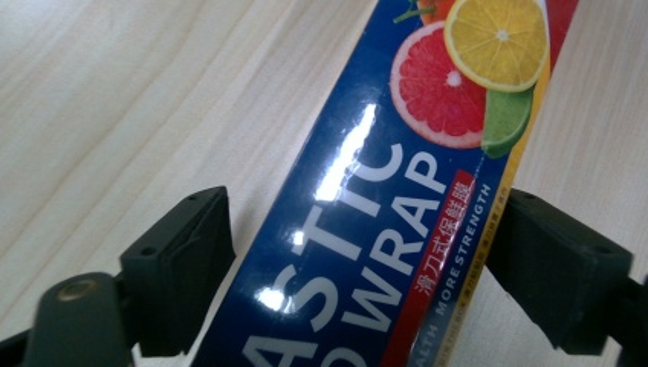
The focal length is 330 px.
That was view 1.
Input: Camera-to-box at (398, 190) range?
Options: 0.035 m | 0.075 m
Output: 0.075 m
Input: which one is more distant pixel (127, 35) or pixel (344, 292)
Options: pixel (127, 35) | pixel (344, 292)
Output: pixel (127, 35)
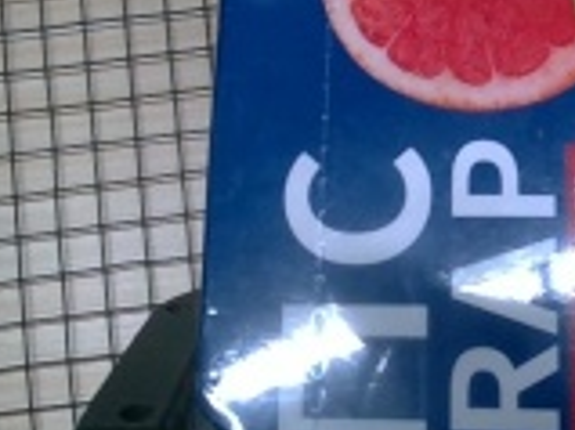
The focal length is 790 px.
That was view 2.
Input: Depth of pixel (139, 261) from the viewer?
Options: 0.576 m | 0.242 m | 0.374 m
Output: 0.242 m
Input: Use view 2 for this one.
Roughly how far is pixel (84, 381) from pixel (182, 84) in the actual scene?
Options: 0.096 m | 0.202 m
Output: 0.096 m
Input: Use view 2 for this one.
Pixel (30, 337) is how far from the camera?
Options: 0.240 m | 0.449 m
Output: 0.240 m
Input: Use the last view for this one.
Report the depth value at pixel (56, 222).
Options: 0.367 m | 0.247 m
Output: 0.247 m
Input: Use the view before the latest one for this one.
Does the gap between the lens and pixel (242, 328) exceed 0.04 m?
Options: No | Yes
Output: Yes
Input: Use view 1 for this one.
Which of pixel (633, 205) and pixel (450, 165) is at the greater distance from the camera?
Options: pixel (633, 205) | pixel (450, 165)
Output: pixel (633, 205)
